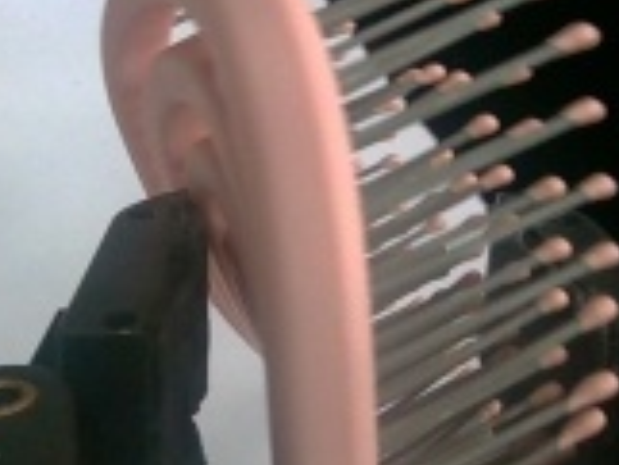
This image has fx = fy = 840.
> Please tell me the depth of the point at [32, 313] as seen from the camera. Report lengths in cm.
26.0 centimeters
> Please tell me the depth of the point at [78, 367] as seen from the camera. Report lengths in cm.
7.5 centimeters
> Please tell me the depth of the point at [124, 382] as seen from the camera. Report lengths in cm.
7.5 centimeters
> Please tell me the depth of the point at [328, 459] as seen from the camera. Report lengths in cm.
7.4 centimeters
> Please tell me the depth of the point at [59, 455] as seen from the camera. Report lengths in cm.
6.4 centimeters
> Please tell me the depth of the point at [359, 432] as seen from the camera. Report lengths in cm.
7.3 centimeters
